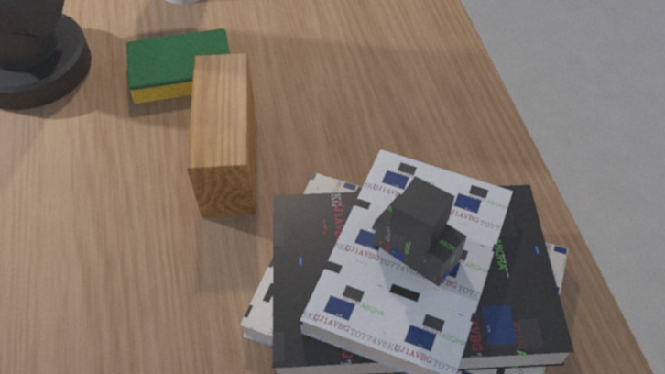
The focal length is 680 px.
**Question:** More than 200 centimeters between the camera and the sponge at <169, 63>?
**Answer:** no

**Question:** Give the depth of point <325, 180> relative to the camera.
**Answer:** about 64.8 centimeters

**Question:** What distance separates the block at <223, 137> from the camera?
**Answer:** about 60.9 centimeters

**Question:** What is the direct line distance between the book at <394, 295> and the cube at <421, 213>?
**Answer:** about 7.8 centimeters

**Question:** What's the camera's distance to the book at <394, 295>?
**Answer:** about 52.0 centimeters

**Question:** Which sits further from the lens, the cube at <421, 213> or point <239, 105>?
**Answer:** point <239, 105>

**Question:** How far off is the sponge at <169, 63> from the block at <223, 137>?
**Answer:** about 17.3 centimeters

